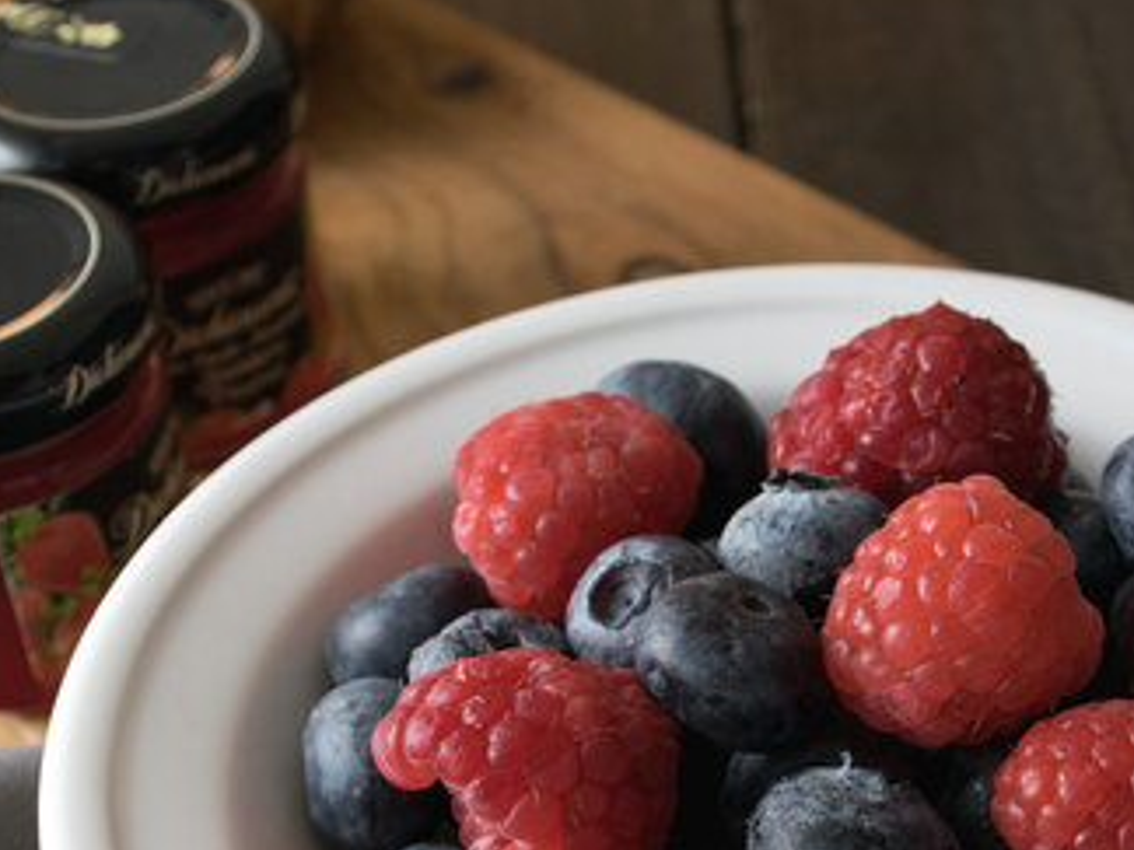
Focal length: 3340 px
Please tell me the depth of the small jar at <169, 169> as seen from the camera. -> about 358 mm
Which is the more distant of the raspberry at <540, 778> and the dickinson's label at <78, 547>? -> the dickinson's label
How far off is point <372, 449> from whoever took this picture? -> about 300 mm
